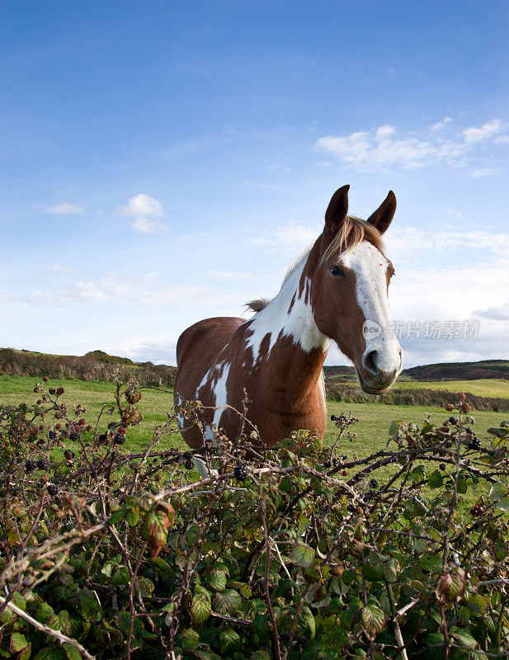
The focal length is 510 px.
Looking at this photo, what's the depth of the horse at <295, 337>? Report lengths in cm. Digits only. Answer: 173.8
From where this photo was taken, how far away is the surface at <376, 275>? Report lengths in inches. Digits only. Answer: 58.9
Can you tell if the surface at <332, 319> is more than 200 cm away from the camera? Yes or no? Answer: No
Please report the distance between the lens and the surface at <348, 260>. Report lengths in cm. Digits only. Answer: 153.2
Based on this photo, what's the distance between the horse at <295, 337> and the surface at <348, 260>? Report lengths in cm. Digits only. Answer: 34.1
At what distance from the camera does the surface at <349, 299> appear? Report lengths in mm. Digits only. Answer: 1493
